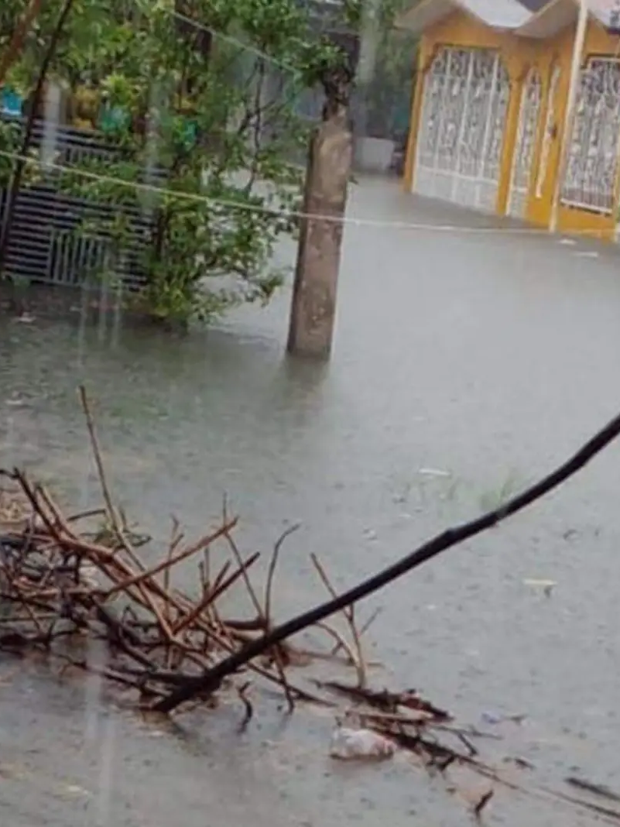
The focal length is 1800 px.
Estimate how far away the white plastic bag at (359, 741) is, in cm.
487.9
